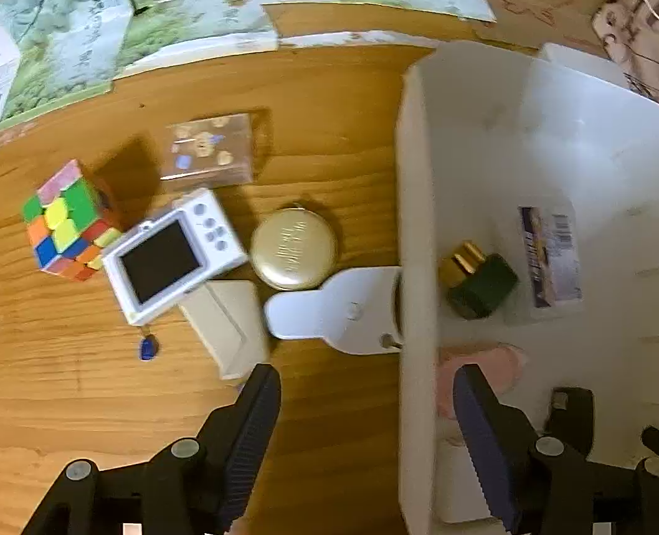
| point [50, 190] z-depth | 20 cm |
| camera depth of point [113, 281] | 22 cm |
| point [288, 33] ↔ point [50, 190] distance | 23 cm |
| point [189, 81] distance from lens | 28 cm |
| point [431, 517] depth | 14 cm |
